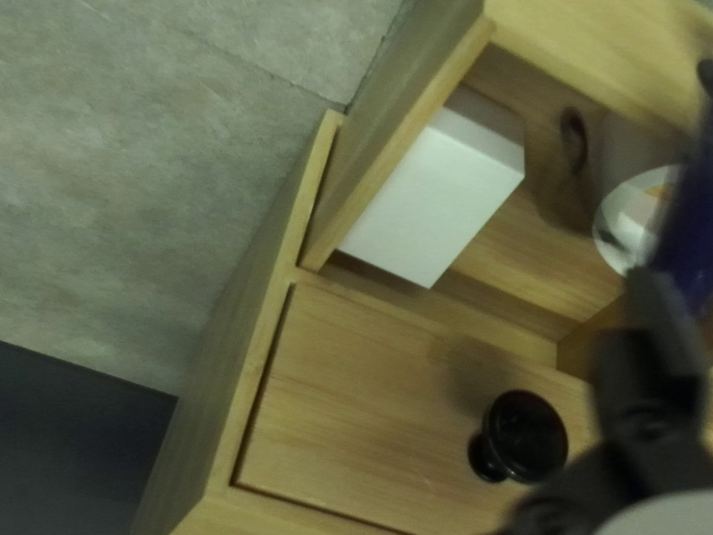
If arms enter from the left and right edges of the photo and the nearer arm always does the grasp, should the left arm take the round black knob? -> No.
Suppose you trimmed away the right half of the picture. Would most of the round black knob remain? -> No.
